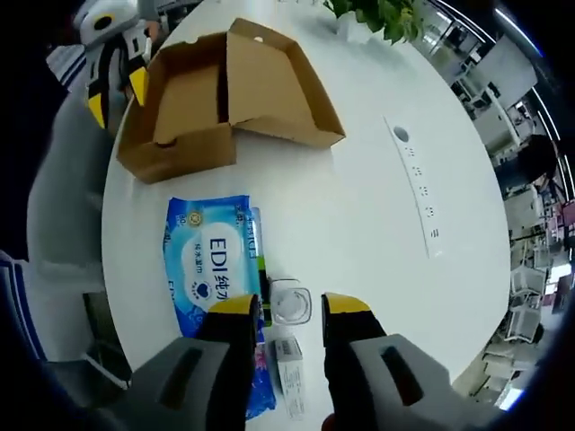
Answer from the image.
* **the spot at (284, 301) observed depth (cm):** 13
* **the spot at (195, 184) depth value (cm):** 25
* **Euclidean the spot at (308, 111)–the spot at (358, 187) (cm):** 15
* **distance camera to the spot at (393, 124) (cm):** 33
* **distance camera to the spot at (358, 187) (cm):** 28
